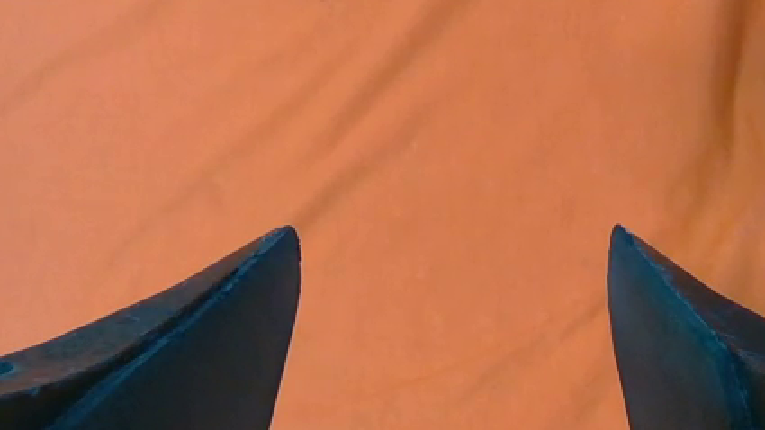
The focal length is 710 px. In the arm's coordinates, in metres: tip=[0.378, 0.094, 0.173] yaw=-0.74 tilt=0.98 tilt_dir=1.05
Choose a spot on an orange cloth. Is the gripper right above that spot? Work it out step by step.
Orange cloth: at (454, 6)
Where the gripper would land: (584, 228)
Error right in the picture ~ -0.058 m
Error up in the picture ~ 0.100 m
Picture right, in the arm's axes = (cos(yaw), sin(yaw)) = (cos(-0.74), sin(-0.74)) = (0.738, -0.674)
Picture up, in the arm's axes = (-sin(yaw), cos(yaw)) = (0.674, 0.738)
Move = error right * picture right + error up * picture up = -0.058 * (0.738, -0.674) + 0.100 * (0.674, 0.738) = (0.025, 0.113) m
New position = tip + move = (0.378, 0.094) + (0.025, 0.113) = (0.403, 0.207) m
Distance to move = sqrt(0.025**2 + 0.113**2) = 0.116 m
Lined up (within 0.02 m)? 0.116 >= 0.02, so no
